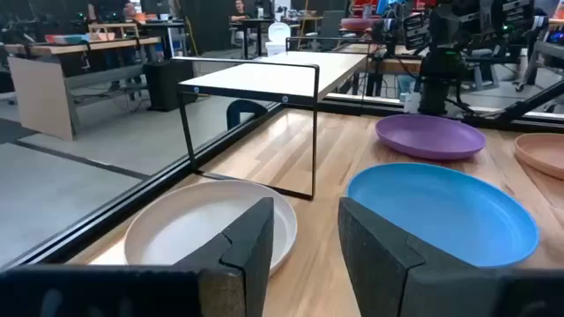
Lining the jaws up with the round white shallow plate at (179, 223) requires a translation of 14 centimetres left and 14 centimetres down.
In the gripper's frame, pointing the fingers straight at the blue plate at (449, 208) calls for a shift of 20 centimetres right and 12 centimetres down.
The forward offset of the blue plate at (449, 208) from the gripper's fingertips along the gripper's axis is 22 centimetres.
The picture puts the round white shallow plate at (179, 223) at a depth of 35 centimetres.
